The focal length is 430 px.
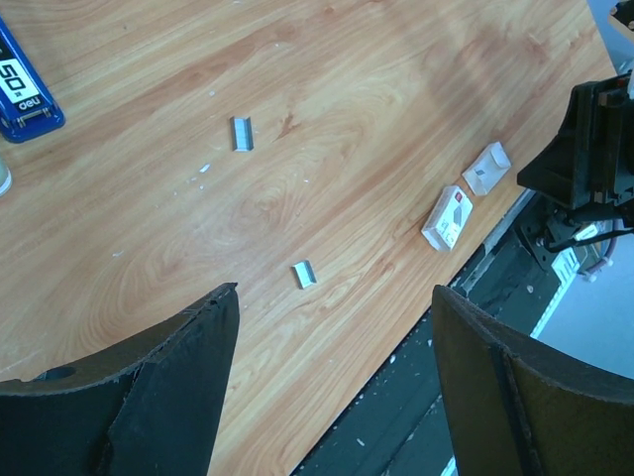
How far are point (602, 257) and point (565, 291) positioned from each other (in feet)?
0.28

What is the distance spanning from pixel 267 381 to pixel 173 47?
242mm

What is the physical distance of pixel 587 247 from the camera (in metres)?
0.51

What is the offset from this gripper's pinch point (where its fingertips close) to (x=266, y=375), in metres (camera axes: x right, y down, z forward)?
(-0.042, 0.081, 0.162)

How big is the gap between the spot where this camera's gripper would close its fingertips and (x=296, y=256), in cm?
18.1

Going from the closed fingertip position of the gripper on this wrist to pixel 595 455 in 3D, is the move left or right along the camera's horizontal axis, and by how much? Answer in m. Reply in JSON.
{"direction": "right", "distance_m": 0.031}

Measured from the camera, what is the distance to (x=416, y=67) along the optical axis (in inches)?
15.88

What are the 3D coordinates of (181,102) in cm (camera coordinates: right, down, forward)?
(-9.1, -9.2, 29.5)

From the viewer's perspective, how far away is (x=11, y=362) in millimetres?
241

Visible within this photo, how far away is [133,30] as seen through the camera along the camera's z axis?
0.28 meters

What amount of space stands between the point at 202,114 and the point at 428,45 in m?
0.24

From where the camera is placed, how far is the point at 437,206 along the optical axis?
393mm

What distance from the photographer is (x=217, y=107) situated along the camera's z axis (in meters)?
0.31

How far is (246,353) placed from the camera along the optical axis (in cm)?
30.5

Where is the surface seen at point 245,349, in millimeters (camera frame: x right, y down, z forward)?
(-50, 79, 305)

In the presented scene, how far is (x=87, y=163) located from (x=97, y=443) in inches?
9.53

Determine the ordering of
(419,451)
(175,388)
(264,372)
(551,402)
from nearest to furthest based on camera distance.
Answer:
(551,402) → (175,388) → (264,372) → (419,451)

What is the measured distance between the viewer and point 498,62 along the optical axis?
1.526 ft

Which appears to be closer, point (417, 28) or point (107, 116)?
point (107, 116)

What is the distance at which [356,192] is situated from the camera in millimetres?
359

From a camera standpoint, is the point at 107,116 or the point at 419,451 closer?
the point at 107,116

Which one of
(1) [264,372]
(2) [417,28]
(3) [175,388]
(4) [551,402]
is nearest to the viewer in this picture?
(4) [551,402]

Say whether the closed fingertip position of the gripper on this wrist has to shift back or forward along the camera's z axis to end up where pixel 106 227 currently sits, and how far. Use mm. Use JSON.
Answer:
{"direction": "forward", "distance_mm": 119}

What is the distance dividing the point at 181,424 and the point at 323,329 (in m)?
0.24

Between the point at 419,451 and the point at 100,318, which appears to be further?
the point at 419,451

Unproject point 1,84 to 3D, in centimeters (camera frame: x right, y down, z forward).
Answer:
(-15.5, -7.5, 21.7)

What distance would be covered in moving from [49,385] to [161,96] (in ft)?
0.85
